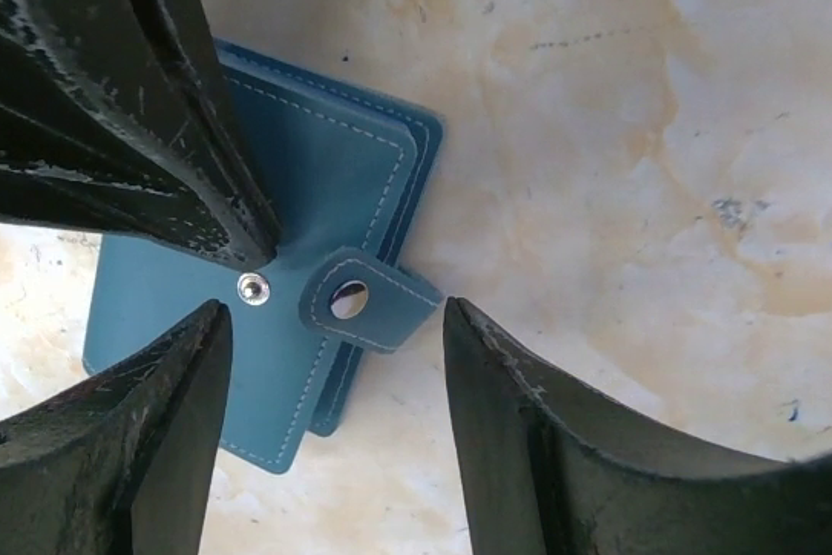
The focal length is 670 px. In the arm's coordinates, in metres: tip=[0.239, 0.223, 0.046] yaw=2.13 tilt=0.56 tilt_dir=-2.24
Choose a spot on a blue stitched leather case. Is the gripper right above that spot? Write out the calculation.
Blue stitched leather case: at (342, 144)
Going straight down, the gripper lands at: (338, 306)
Gap right in the picture ≈ -0.002 m
Gap up in the picture ≈ 0.034 m
Picture right, in the arm's axes = (cos(yaw), sin(yaw)) = (cos(2.13), sin(2.13)) = (-0.531, 0.848)
Picture up, in the arm's axes = (-sin(yaw), cos(yaw)) = (-0.848, -0.531)
Move = gap right * picture right + gap up * picture up = -0.002 * (-0.531, 0.848) + 0.034 * (-0.848, -0.531) = (-0.028, -0.020) m
Goal = tip + move = (0.239, 0.223) + (-0.028, -0.020) = (0.211, 0.203) m
Length of the move = sqrt((-0.028)^2 + (-0.020)^2) = 0.034 m
Lined up (within 0.02 m)? 0.034 >= 0.02, so no
